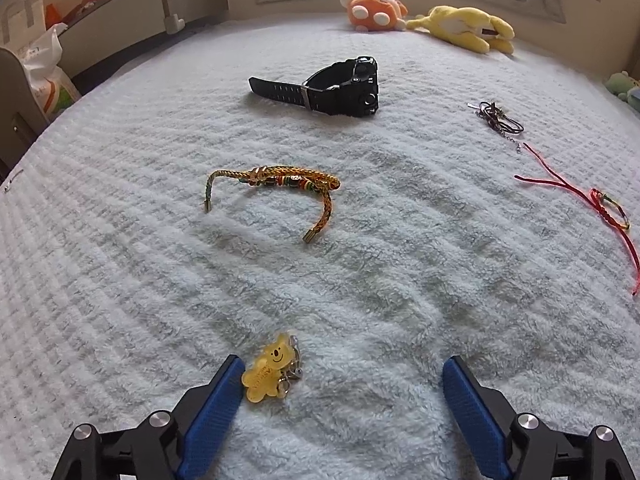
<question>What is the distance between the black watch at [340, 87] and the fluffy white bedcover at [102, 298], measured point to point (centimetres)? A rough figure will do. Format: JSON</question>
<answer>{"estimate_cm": 22}</answer>
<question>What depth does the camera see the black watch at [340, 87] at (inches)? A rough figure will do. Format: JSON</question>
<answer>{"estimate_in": 8}</answer>
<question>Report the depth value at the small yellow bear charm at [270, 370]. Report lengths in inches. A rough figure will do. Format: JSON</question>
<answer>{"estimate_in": 4}</answer>
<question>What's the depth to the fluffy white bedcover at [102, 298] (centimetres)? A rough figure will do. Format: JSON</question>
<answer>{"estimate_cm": 12}</answer>
